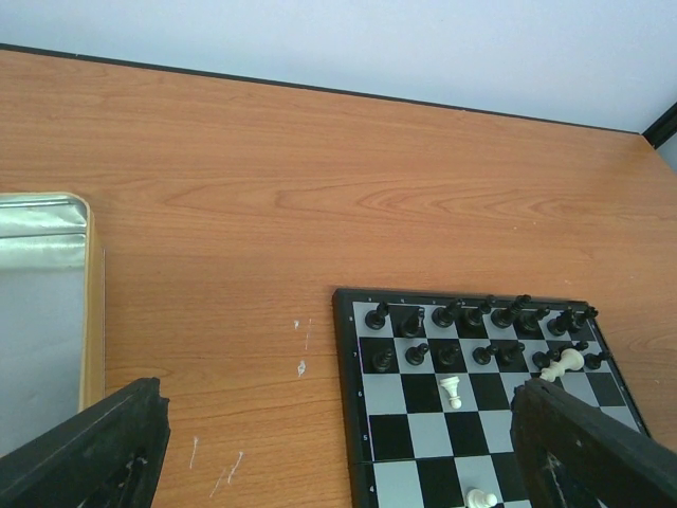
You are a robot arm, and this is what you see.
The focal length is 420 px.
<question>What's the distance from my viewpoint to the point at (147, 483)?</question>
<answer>Relative to the camera, the point at (147, 483) sits at a depth of 3.6in.</answer>
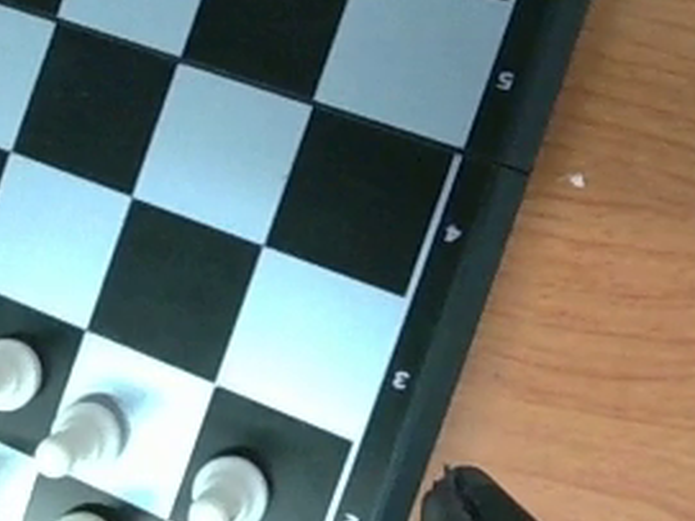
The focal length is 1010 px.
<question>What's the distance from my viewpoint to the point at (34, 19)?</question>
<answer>Relative to the camera, the point at (34, 19) sits at a depth of 8.7in.</answer>
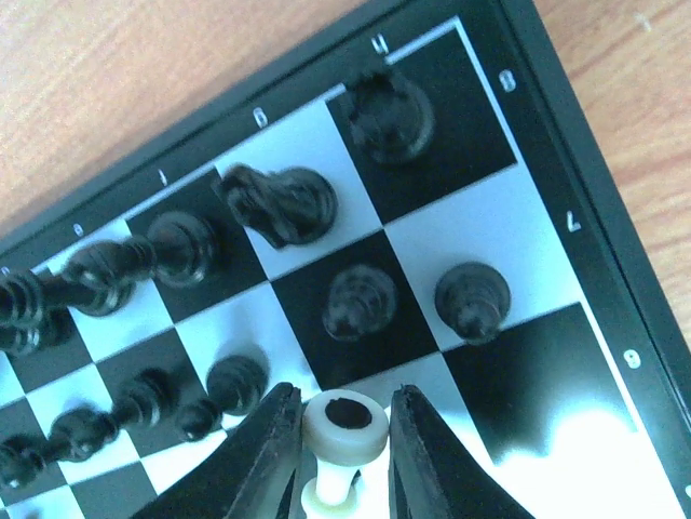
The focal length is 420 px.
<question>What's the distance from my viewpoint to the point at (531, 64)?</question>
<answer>Relative to the camera, the point at (531, 64) sits at a depth of 3.4in.</answer>
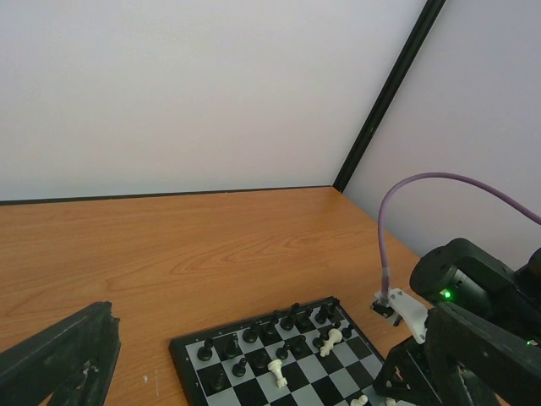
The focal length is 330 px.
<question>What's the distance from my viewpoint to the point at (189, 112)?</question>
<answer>Relative to the camera, the point at (189, 112) sits at a depth of 24.5in.</answer>
